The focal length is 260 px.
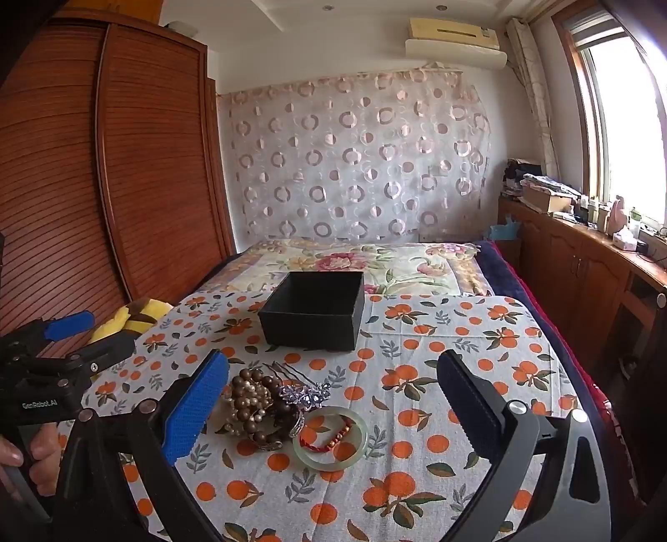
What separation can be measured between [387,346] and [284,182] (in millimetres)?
2104

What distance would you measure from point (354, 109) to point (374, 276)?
59.75 inches

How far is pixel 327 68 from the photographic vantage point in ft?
5.37

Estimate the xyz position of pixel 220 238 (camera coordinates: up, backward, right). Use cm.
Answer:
(25.4, -140.1, -66.0)

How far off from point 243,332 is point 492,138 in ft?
7.64

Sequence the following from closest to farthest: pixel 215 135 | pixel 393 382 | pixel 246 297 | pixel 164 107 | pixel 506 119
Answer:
pixel 393 382, pixel 246 297, pixel 164 107, pixel 506 119, pixel 215 135

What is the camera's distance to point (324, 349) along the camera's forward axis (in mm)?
335

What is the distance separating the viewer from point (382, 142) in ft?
6.07

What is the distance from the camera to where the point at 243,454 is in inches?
7.76

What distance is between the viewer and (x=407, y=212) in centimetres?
207.2

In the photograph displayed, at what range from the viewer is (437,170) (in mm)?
1852

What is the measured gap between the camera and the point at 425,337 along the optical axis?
13.10 inches

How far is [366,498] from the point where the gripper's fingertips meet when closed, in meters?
0.14

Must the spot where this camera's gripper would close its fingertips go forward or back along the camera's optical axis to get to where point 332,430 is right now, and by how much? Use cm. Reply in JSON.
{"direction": "forward", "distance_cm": 9.3}

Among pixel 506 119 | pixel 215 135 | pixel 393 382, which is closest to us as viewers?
pixel 393 382

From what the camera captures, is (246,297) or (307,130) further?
(307,130)

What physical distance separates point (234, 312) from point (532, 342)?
19.48 inches

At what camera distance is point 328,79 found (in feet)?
5.47

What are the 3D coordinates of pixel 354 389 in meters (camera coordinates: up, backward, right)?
(-0.121, -0.268, 0.025)

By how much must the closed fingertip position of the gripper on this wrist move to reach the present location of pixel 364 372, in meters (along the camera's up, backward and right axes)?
(-0.072, -0.161, 0.038)

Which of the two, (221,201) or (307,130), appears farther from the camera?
(307,130)

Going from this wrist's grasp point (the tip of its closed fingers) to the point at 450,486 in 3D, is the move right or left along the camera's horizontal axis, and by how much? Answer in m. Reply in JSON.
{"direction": "right", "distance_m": 0.098}

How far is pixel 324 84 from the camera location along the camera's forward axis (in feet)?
5.55

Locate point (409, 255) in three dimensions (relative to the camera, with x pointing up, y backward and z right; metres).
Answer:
(0.133, -1.293, 0.402)

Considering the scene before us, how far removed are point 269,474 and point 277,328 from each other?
0.19 meters

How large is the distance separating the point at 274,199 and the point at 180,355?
2.09 meters

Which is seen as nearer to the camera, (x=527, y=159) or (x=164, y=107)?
(x=164, y=107)
